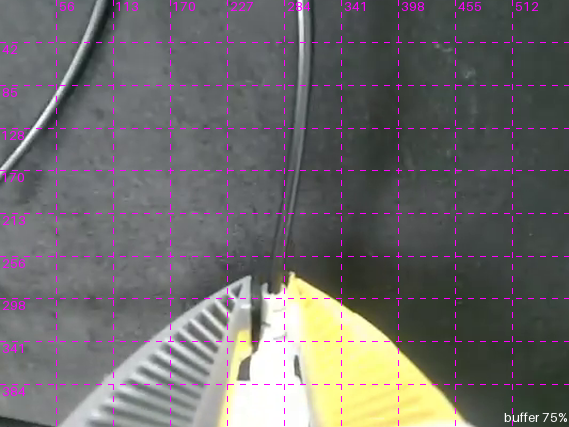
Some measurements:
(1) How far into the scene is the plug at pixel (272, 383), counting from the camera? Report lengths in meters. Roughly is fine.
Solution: 0.12
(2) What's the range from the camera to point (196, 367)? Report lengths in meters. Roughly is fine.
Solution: 0.09
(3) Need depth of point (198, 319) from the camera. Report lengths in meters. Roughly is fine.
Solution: 0.11
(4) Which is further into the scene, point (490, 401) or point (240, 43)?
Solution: point (490, 401)
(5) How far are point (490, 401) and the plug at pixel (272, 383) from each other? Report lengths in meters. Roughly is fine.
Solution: 0.11
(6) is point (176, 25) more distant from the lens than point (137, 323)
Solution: No
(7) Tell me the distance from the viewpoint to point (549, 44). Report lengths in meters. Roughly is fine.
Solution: 0.13
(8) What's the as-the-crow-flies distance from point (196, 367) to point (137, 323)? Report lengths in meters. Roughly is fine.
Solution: 0.09
